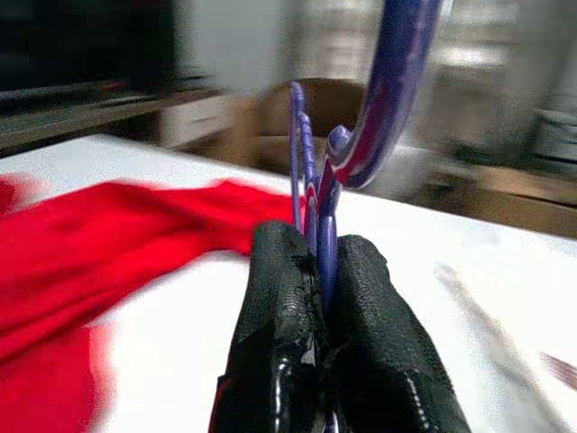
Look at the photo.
The distance between the lens and point [559, 343] is 32.2 centimeters.
Straight-line distance, point [243, 206] to point [559, 343]: 35.9 centimeters.
Relative to the camera, point [243, 206] sits at a depth of 48.1 centimeters.
Point [481, 271] and point [78, 227] sit about 46.4 centimeters from each other.
The range from the camera to point [54, 225] is 38.0 centimeters.
As the crow flies, point [231, 231] to point [321, 356] is 39.0 centimeters.
Seen from the camera, point [481, 271] lies at a depth of 42.6 centimeters.
